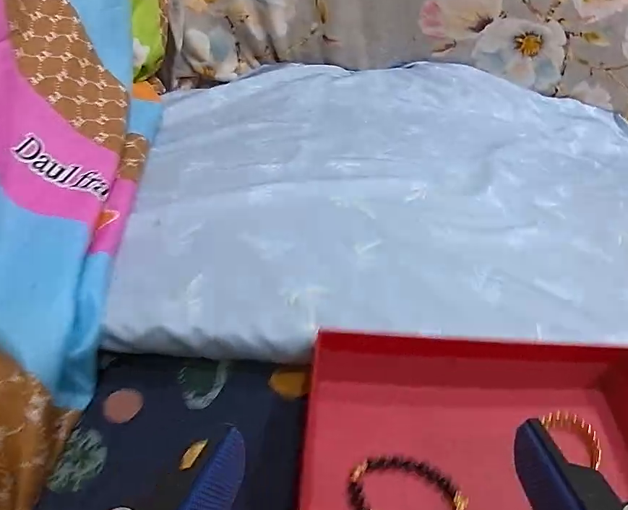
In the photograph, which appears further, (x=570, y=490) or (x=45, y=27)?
(x=45, y=27)

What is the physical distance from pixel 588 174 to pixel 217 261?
61.4 centimetres

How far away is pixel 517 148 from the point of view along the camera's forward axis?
2.190 ft

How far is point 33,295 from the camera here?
267mm

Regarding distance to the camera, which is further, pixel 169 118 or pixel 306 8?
pixel 306 8

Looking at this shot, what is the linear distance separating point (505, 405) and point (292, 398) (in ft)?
0.499

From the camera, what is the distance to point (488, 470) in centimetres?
24.0

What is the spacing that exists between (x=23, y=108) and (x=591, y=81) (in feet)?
3.650

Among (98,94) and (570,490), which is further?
(98,94)

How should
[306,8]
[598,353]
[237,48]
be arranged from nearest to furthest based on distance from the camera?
[598,353], [306,8], [237,48]

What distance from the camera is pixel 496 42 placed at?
0.872 m

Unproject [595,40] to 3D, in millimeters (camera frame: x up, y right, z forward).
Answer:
(526, 623, 796)

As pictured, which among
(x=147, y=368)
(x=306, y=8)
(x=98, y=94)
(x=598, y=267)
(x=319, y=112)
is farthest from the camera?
(x=306, y=8)

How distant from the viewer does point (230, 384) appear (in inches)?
12.01

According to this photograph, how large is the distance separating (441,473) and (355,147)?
45.6 centimetres

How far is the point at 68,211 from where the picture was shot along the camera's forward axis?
0.340 metres

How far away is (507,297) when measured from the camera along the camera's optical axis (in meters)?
0.338

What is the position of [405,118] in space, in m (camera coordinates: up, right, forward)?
(0.243, 0.153, 0.747)

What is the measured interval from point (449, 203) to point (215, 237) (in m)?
0.253

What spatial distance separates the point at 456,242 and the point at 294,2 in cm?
74.3

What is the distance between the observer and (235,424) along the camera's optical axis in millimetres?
275

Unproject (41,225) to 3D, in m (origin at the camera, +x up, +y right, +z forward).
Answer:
(0.030, -0.226, 0.318)

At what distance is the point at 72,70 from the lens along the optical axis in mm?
432
